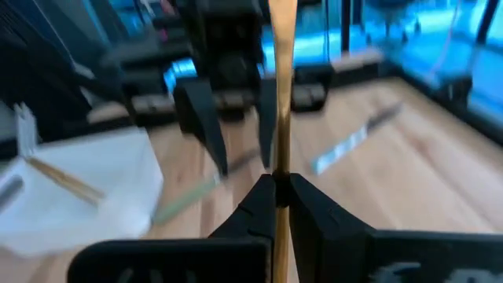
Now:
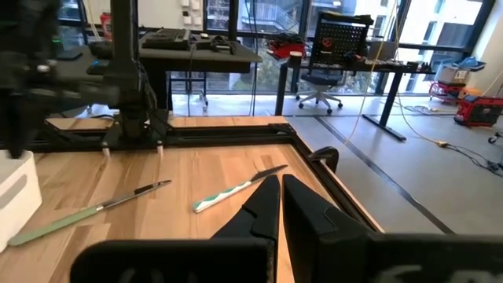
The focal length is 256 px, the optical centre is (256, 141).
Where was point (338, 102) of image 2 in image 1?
[415, 23]
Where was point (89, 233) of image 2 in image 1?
[215, 206]
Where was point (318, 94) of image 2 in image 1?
[389, 20]
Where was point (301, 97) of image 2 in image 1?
[367, 27]
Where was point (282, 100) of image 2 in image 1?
[348, 35]
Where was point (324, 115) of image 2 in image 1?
[399, 45]
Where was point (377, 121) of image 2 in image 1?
[473, 35]
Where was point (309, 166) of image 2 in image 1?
[433, 99]
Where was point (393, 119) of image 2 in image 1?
[494, 27]
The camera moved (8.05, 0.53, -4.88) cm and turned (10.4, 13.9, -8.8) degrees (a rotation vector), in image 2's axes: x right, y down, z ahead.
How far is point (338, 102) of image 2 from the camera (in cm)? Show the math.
Same point in image 1: (415, 23)
Lens distortion: small
With the camera's turn undone = (415, 23) rotated by (-10.4, -13.9, 8.8) degrees = (343, 102)
Shift in x = 343 - 338 = 5 px, too small to triangulate
Depth ≈ 378.6 cm
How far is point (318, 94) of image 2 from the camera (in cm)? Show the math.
Same point in image 1: (389, 20)
Lens distortion: small
With the camera's turn undone = (389, 20) rotated by (-10.4, -13.9, 8.8) degrees = (324, 95)
Shift in x = 324 - 318 = 6 px, too small to triangulate
Depth ≈ 368.5 cm
